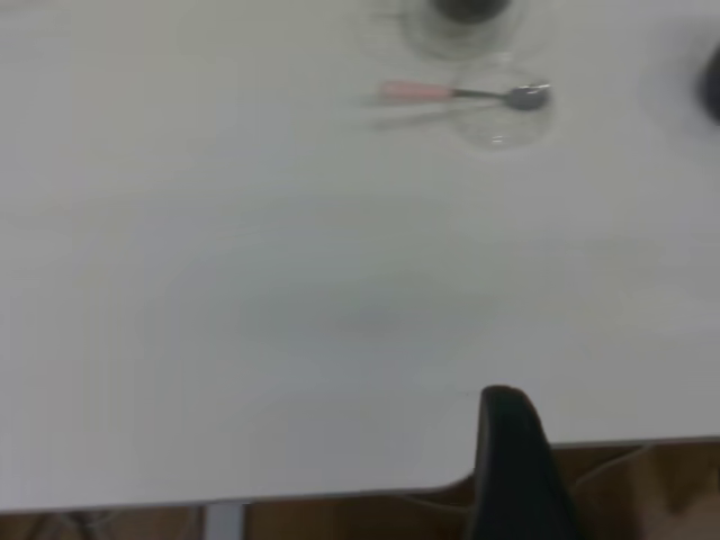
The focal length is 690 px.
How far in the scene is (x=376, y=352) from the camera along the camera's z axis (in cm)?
48.2

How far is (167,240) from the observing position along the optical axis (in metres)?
0.519

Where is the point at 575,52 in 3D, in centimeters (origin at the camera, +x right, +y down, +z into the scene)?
(17.8, -19.4, 59.7)

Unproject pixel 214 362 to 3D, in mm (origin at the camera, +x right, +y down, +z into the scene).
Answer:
(-106, 59, 478)

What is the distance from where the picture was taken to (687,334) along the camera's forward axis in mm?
489

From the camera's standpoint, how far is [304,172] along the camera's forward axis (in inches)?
21.48

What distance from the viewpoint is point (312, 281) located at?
0.505 meters

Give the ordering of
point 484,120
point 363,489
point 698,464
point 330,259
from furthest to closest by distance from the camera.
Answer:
point 698,464, point 484,120, point 330,259, point 363,489

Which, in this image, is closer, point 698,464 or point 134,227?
point 134,227

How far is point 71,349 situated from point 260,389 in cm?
13.5

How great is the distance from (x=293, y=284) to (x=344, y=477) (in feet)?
0.470

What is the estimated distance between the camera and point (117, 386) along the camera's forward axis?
1.542 feet

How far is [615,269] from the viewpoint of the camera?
20.10 inches

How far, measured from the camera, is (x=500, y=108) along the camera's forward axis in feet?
1.877

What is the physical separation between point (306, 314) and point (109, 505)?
6.92 inches

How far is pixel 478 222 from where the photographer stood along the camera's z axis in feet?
1.731

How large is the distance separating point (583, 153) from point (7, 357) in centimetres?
45.3

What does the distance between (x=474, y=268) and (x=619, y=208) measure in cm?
12.5

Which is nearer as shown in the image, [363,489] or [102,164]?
[363,489]

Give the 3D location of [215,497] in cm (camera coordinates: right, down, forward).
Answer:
(-9.7, 14.0, 44.0)

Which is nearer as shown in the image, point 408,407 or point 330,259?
point 408,407

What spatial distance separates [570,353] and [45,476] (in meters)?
0.357

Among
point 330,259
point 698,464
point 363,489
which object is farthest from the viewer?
point 698,464
